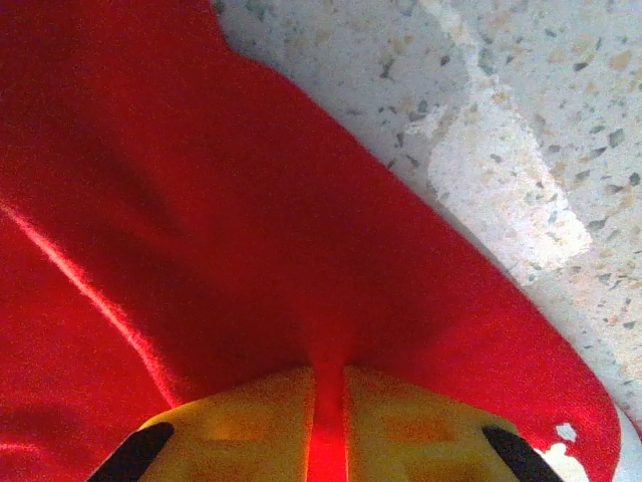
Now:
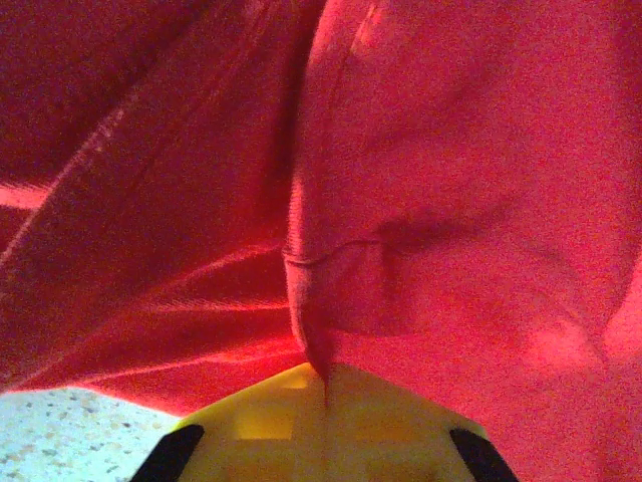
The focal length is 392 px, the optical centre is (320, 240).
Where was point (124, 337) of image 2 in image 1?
out of view
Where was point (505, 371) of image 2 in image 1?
out of view
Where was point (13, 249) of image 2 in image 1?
out of view
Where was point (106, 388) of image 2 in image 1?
out of view
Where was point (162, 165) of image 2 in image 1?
moved
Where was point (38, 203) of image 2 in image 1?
out of view
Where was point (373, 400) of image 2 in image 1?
on the gripper
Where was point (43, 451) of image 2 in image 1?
out of view
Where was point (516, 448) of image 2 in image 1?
out of view
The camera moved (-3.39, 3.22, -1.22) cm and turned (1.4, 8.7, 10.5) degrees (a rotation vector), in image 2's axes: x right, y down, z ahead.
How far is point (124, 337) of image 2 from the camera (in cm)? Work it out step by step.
Same point in image 1: out of view, so can't triangulate
Depth ≈ 8.3 cm
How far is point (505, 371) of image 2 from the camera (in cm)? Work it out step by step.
Same point in image 1: out of view, so can't triangulate
Depth ≈ 12.1 cm
